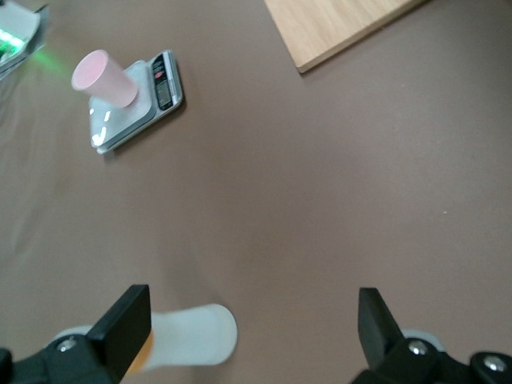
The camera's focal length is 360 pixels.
| the cup at (x=105, y=78) aperture needed | 3 inches |
| measured depth of the sauce bottle at (x=190, y=336) | 15 inches |
| real distance the sauce bottle at (x=190, y=336) to the cup at (x=105, y=78) | 17 inches |
| the cup at (x=105, y=78) depth | 23 inches |
